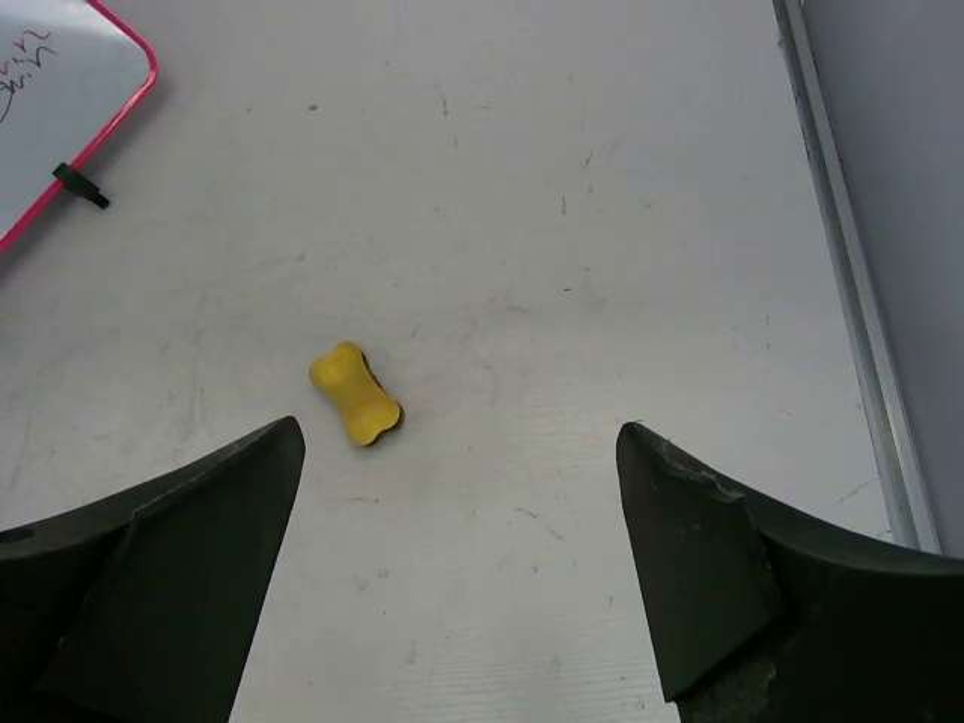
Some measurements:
the yellow eraser at pixel 356,395 lateral offset from the jaws: 8 cm left
forward gap from the jaw tips along the approach axis to the yellow eraser at pixel 356,395: 16 cm
